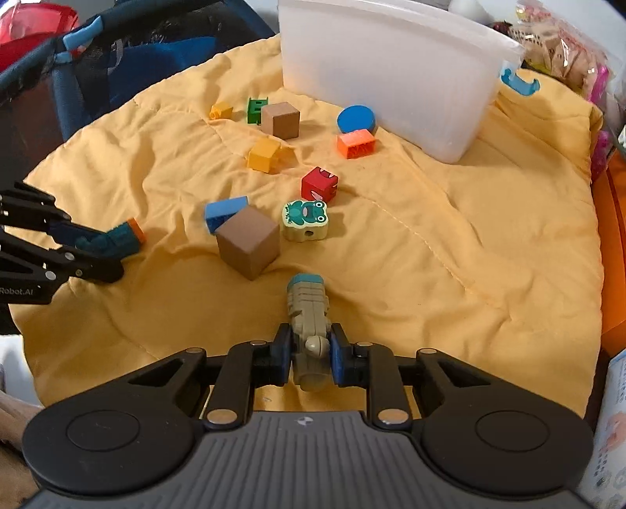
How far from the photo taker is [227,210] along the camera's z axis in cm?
19.8

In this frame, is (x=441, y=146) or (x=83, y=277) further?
(x=441, y=146)

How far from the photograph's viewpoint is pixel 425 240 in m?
0.20

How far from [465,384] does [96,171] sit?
0.34m

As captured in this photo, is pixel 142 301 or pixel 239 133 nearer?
pixel 142 301

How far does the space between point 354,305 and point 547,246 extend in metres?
0.20

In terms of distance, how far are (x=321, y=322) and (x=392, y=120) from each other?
0.771 feet

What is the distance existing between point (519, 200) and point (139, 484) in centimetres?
33.4

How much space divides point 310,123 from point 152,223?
0.616 feet

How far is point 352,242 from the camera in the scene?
0.664 ft

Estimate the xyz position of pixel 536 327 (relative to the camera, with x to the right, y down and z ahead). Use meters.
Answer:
(0.165, 0.046, 0.162)

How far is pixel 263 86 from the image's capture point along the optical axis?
0.32 metres

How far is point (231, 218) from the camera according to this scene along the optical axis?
7.02 inches

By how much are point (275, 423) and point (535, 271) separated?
9.05 inches

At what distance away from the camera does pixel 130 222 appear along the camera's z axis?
0.600ft

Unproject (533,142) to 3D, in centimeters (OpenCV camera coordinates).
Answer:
(31.3, -17.0, 29.4)

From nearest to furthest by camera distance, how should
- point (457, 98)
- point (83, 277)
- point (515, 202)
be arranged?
point (83, 277) < point (457, 98) < point (515, 202)

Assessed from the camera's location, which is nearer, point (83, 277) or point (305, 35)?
point (83, 277)

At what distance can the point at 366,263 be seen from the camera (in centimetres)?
19.3

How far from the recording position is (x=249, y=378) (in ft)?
0.24

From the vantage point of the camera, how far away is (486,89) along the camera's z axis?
0.18m

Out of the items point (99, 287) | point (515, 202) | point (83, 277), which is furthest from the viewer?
point (515, 202)

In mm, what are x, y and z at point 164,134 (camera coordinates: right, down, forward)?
(-158, -140, 265)
